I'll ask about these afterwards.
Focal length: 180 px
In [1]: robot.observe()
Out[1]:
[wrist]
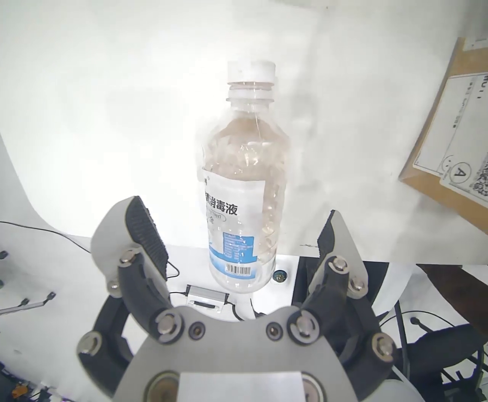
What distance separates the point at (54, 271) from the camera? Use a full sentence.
Looking through the camera, the point at (54, 271) is about 1.196 m away.

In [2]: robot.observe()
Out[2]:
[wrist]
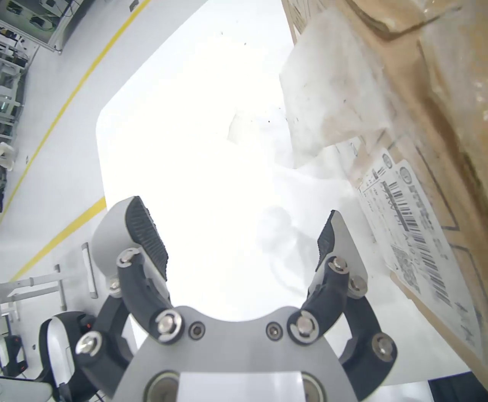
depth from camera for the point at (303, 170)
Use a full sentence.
The depth of the point at (303, 170) is 0.213 m.

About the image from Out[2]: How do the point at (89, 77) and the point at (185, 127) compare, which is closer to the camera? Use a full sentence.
Comparing the point at (89, 77) with the point at (185, 127), the nearer to the camera is the point at (185, 127).

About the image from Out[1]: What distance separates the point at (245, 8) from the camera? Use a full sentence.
Measured from the camera, the point at (245, 8) is 0.119 m away.

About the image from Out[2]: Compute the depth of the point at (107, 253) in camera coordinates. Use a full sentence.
The point at (107, 253) is at a depth of 0.079 m.

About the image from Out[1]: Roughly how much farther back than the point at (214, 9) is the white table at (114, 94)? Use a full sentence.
The range offset of the white table at (114, 94) beyond the point at (214, 9) is 0.030 m.

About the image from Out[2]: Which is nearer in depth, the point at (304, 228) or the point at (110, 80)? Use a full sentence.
Of the point at (304, 228) and the point at (110, 80), the camera is closer to the point at (304, 228).

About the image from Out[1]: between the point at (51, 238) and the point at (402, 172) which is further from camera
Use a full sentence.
Of the pair the point at (51, 238) and the point at (402, 172), the one farther out is the point at (51, 238).

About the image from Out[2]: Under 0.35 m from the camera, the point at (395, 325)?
Yes

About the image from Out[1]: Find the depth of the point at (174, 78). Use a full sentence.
The estimated depth of the point at (174, 78) from the camera is 0.142 m.

